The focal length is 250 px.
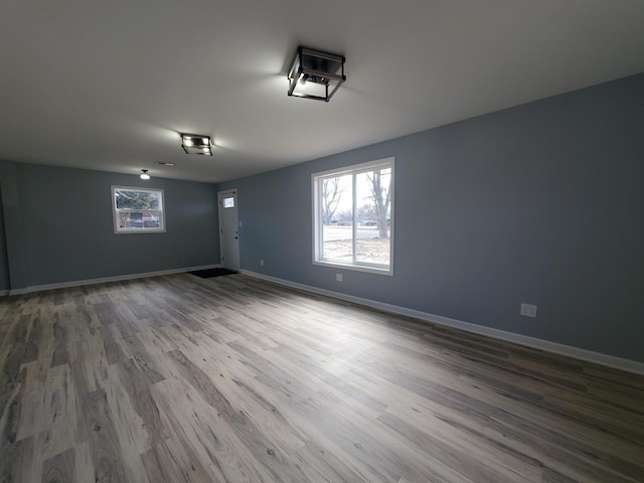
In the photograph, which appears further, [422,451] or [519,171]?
[519,171]

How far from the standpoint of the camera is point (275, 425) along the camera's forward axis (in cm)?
162

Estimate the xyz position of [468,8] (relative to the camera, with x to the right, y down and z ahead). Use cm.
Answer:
(80, -128, 137)

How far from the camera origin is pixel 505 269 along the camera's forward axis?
2666mm

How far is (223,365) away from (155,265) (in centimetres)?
517

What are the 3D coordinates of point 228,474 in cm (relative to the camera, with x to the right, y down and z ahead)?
(-48, 121, 129)

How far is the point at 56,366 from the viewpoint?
229cm

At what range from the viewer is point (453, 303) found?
3.04 metres

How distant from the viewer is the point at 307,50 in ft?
5.48

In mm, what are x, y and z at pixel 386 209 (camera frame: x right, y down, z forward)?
(953, -466, 3666)

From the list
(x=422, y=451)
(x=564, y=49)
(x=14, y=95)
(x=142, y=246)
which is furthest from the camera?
(x=142, y=246)

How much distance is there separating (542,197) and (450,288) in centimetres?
132

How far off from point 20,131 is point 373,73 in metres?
4.19

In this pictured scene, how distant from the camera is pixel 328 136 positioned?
336 centimetres

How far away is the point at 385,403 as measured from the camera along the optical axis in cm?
181

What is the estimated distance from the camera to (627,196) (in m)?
2.09

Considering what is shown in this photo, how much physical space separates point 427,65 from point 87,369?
3.83 meters

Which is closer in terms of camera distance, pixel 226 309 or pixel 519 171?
pixel 519 171

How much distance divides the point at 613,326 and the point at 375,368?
210cm

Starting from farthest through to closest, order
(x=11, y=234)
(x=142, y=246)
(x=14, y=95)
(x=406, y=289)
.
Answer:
1. (x=142, y=246)
2. (x=11, y=234)
3. (x=406, y=289)
4. (x=14, y=95)

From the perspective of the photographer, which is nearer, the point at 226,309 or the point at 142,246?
the point at 226,309

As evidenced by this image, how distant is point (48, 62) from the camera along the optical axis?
69.1 inches

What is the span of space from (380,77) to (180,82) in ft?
5.36
